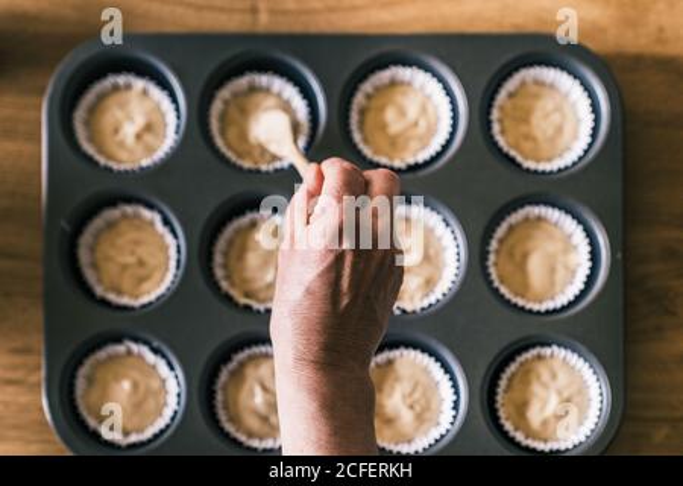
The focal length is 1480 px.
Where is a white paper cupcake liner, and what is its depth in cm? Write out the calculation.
Location: (149, 360)
Edges: (84, 360), (173, 416)
Apparent size = √((173 - 84)² + (416 - 360)²) = 105 px
True size ≈ 6.4 cm
Distance from the camera = focal length × true size / apparent size = 1480 × 6.4 / 105 = 90.2 cm
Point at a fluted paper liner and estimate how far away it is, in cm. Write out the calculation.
Location: (589, 388)
Edges: (551, 451), (553, 345)
Apparent size = √((553 - 551)² + (451 - 345)²) = 106 px
True size ≈ 6.5 cm
Distance from the camera = focal length × true size / apparent size = 1480 × 6.5 / 106 = 90.8 cm
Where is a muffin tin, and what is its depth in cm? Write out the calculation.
Location: (239, 190)
Edges: (43, 217), (621, 222)
Apparent size = √((621 - 43)² + (222 - 217)²) = 578 px
True size ≈ 34.9 cm
Distance from the camera = focal length × true size / apparent size = 1480 × 34.9 / 578 = 89.4 cm
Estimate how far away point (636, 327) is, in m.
0.930
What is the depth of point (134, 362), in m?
0.908
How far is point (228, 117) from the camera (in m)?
0.921
